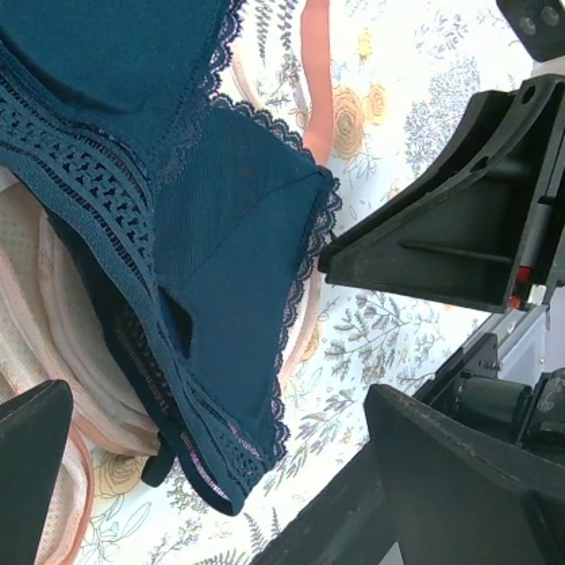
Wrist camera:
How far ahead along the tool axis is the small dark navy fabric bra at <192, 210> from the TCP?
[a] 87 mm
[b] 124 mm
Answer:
a
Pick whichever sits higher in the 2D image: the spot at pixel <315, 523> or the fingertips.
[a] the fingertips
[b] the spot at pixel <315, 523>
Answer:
a
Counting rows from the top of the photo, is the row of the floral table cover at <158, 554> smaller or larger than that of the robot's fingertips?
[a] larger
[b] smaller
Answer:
a
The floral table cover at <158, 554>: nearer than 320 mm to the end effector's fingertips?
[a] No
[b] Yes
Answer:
b
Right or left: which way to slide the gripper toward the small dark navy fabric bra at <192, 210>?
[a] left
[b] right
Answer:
a
